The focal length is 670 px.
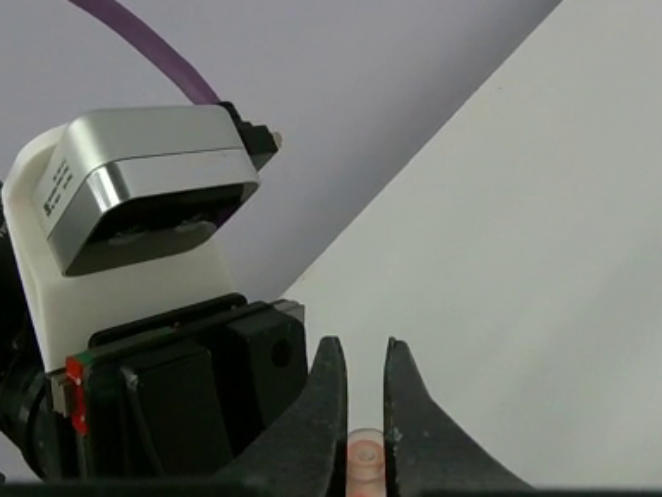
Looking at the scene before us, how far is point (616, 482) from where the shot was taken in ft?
1.230

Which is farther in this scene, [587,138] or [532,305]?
[587,138]

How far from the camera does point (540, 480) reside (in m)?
0.404

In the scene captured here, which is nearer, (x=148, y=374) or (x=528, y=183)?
(x=148, y=374)

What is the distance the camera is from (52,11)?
0.588 metres

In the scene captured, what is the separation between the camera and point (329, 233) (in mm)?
773

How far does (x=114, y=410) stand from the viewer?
0.161m

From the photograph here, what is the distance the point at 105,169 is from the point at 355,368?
6.5cm

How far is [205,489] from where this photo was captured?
35 mm

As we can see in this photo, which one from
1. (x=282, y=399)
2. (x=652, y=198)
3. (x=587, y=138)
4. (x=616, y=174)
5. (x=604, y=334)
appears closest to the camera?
(x=282, y=399)

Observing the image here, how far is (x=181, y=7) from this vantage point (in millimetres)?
630

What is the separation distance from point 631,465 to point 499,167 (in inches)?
12.66

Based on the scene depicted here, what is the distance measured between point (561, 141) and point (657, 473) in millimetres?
323

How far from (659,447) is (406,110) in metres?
0.492

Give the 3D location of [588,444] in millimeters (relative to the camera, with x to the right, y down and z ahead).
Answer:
(159, 121, 400)

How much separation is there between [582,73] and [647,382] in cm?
35.4

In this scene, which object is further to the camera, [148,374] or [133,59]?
[133,59]

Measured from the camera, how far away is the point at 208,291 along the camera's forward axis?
0.644ft

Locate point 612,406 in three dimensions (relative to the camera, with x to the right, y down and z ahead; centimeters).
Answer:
(17.6, 9.9, 40.6)

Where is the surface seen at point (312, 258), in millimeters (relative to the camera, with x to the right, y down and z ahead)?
(-20, 12, 774)

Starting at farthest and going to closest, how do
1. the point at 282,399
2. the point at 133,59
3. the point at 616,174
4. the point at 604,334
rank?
1. the point at 133,59
2. the point at 616,174
3. the point at 604,334
4. the point at 282,399

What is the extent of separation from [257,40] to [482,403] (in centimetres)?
41.4

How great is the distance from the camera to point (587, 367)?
0.435 metres
